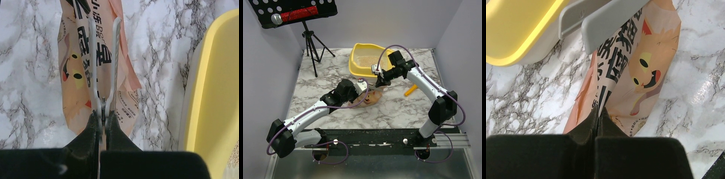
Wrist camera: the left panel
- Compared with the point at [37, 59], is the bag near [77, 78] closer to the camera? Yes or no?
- Yes.
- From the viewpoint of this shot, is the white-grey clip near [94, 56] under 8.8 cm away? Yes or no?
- No.
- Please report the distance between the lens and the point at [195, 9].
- 36.4 cm.
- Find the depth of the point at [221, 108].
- 22.4 cm.
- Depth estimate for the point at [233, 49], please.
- 22.7 cm.
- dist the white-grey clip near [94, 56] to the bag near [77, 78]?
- 8.7 cm.
